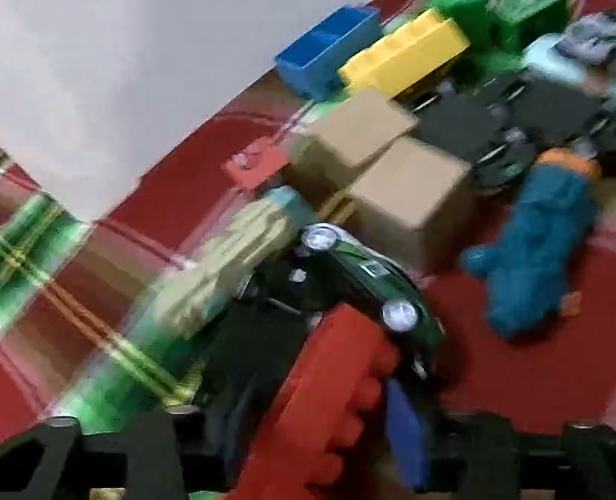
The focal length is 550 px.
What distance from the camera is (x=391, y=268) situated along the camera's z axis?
0.515 ft

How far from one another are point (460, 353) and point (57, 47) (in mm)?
199

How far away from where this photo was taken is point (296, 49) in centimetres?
24.3

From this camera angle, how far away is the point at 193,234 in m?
0.23

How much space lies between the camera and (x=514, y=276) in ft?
0.50

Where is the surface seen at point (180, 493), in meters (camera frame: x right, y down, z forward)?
(-0.018, 0.035, 0.072)

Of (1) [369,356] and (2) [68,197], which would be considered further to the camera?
(2) [68,197]

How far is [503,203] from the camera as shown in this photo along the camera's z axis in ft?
0.60

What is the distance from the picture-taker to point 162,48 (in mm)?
239

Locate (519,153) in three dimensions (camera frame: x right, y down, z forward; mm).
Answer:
(74, -34, 182)

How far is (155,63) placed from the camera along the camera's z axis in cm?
24.1

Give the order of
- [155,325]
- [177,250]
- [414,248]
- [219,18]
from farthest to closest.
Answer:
[219,18] → [177,250] → [155,325] → [414,248]

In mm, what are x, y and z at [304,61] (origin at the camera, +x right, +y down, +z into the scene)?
(-2, -87, 244)

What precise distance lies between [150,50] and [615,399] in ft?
0.76

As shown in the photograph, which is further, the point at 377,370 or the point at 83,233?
the point at 83,233

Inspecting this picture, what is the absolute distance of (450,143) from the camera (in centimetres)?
19.4

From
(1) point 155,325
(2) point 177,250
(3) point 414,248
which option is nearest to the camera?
(3) point 414,248

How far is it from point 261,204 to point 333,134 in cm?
3.6

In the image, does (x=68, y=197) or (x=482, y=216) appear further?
(x=68, y=197)

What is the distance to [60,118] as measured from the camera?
0.742ft

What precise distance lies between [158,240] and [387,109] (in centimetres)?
11.1

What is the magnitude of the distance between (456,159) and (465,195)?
2.1 centimetres

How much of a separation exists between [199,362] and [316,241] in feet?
0.20
